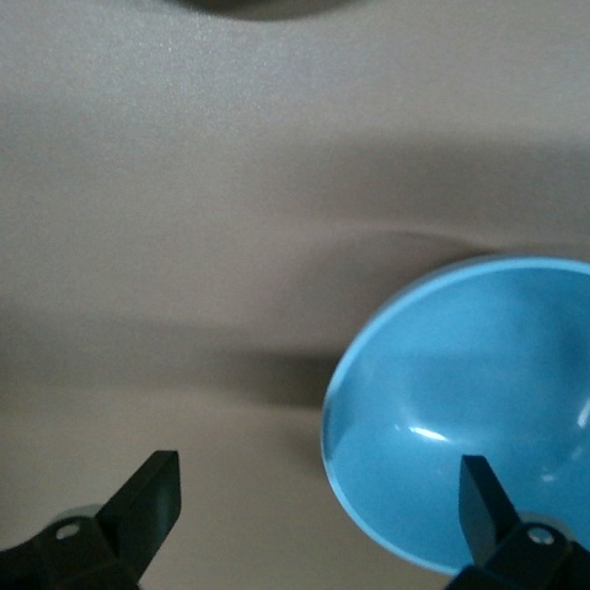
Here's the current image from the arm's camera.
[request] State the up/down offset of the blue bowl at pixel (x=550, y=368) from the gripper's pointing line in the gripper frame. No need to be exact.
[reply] A correction of 28 mm up.
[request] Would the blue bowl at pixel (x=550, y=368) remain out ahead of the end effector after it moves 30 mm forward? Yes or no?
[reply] Yes
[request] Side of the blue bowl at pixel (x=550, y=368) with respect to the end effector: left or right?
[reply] My answer: right.
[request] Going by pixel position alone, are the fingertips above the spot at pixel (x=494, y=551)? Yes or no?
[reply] Yes.
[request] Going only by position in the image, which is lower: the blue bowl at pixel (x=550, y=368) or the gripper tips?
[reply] The gripper tips are lower in the image.
